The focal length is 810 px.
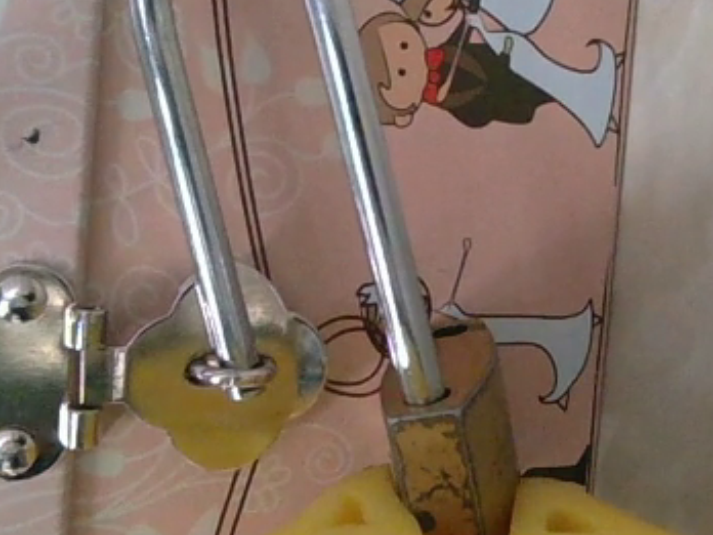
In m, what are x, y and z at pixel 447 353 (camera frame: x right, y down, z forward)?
(0.011, 0.010, 0.094)

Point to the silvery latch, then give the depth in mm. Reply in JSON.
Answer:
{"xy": [136, 374], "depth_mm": 108}

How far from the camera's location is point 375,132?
0.281ft

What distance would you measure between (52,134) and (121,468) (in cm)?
4.5

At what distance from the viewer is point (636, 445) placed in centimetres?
10.9

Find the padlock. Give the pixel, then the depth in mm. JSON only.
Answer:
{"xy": [443, 408], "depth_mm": 83}

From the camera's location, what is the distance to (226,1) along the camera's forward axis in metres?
0.11

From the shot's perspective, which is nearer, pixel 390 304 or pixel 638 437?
pixel 390 304

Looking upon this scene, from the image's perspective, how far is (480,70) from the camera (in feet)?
0.37

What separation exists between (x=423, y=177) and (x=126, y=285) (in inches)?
1.67

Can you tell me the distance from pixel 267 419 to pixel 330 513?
2.8 cm

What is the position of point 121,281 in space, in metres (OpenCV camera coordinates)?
(-0.031, 0.002, 0.111)

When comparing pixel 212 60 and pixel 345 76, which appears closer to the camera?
pixel 345 76

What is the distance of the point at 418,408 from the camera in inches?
3.33

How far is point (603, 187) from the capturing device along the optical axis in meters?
0.12

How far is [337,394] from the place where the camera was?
0.378 ft

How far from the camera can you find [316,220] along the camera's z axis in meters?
0.11

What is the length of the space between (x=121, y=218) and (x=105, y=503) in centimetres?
3.9
